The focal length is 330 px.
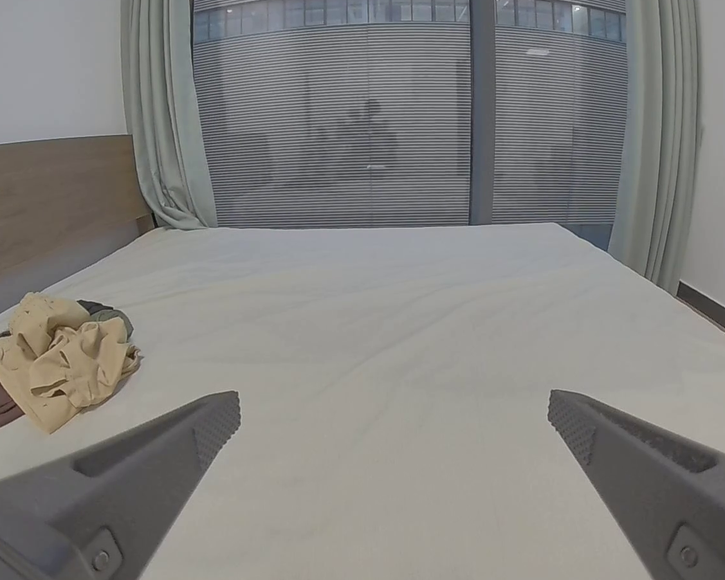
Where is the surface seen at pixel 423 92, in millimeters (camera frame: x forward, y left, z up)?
(1329, -269, 889)

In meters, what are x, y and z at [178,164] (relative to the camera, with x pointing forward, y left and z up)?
(1.365, 0.856, 0.542)

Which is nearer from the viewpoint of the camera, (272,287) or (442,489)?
(442,489)

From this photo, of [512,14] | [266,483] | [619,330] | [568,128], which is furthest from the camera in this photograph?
[568,128]

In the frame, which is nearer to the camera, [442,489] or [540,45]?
[442,489]

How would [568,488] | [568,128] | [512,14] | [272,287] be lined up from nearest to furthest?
1. [568,488]
2. [272,287]
3. [512,14]
4. [568,128]

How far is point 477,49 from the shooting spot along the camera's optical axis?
115.8cm

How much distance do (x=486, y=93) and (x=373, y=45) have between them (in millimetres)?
561

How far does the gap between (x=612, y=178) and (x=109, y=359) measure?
1.94 metres

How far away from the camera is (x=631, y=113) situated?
1058mm

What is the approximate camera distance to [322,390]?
21.58 inches

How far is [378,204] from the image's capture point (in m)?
1.57

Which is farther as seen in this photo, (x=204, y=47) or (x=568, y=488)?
(x=204, y=47)

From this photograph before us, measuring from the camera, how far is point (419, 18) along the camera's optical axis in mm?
1181

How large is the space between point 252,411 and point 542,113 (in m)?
1.54

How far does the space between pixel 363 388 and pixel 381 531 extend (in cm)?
23.7

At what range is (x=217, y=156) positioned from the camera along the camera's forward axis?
150.4cm

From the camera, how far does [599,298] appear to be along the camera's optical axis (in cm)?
72.4

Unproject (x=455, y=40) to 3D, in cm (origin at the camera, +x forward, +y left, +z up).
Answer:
(121.0, -40.8, 111.7)

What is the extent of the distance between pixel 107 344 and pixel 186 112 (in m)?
1.19

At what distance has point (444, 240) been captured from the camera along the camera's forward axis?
121.9cm

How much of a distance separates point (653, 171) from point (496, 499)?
1554 mm

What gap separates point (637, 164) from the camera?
3.641ft
